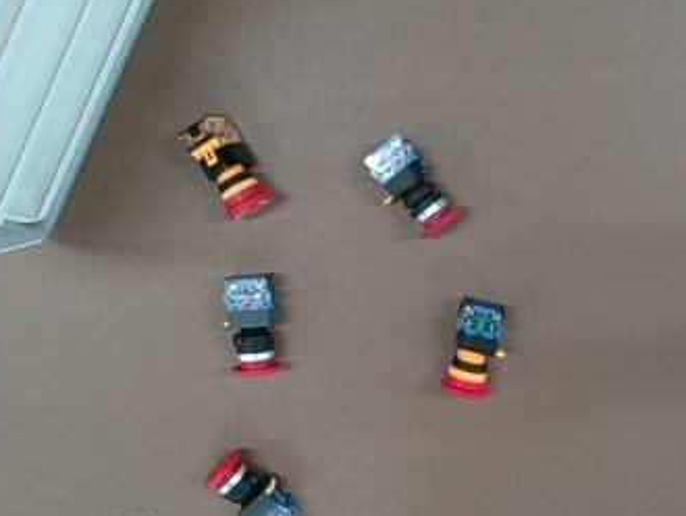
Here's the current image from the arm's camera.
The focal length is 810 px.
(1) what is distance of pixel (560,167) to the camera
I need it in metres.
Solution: approx. 0.620 meters
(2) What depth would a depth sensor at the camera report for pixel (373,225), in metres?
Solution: approx. 0.642 meters
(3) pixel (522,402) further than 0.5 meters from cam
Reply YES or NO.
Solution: YES
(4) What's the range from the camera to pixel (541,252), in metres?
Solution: approx. 0.631 meters
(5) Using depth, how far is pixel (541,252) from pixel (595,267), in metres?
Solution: approx. 0.045 meters
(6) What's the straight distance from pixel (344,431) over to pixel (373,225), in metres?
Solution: approx. 0.172 meters
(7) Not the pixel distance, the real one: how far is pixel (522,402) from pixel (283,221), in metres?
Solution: approx. 0.243 meters
